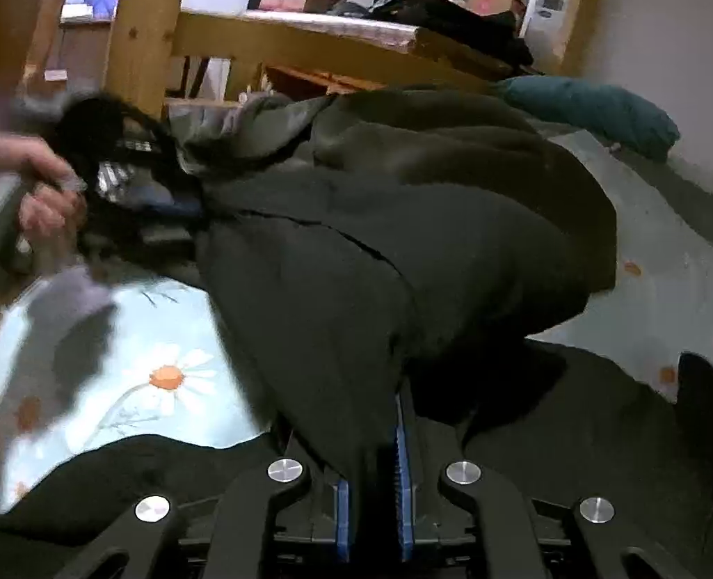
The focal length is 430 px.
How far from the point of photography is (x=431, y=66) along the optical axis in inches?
31.52

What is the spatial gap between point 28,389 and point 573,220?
0.550 m

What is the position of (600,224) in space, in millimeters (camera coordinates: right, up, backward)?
(292, 78, -446)

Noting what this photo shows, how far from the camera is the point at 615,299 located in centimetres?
38.9

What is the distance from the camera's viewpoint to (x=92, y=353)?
0.822 feet

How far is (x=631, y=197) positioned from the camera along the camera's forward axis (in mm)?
537

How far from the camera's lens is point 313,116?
0.626 m

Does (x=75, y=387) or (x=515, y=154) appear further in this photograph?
(x=515, y=154)

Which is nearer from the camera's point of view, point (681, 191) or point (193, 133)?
point (193, 133)

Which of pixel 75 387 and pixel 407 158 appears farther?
pixel 407 158

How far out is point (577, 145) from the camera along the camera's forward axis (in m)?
0.635

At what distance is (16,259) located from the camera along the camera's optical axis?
18.0 centimetres

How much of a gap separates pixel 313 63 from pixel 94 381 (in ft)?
2.082

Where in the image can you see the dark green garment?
(412, 225)

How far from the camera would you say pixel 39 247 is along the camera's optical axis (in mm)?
206

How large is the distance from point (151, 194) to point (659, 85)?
3.995ft

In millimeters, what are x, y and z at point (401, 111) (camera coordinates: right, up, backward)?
(64, 262, -588)

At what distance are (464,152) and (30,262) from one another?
42.6cm
